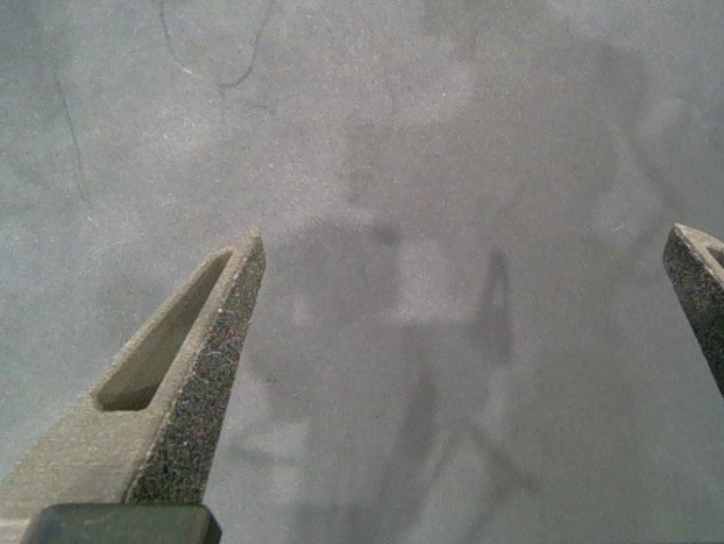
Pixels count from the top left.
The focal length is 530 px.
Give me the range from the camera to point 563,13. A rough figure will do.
Roughly 25 centimeters.
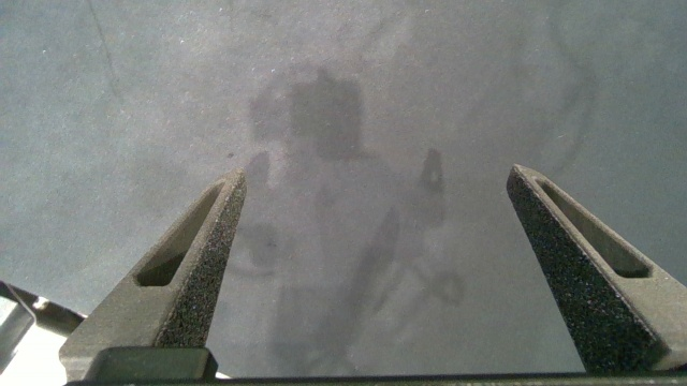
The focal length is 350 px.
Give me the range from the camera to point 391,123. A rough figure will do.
Roughly 20 centimeters.
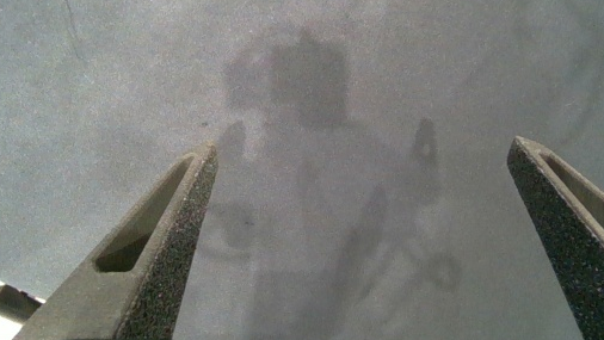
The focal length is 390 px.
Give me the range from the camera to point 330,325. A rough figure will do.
Roughly 24 centimeters.
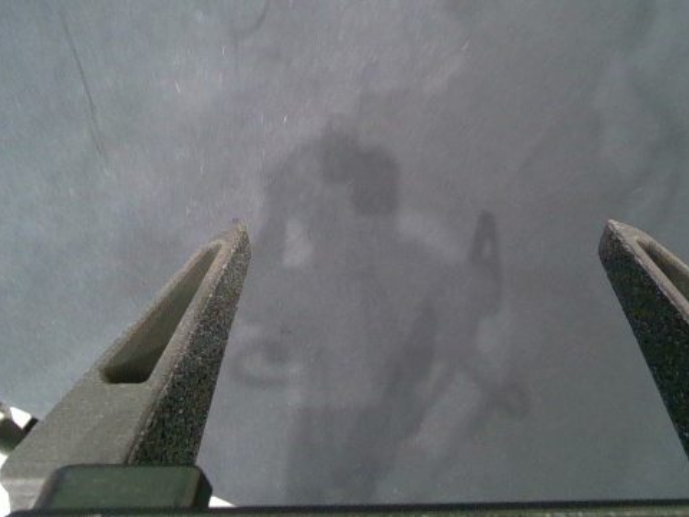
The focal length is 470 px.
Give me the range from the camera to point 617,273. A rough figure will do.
Roughly 11 centimeters.
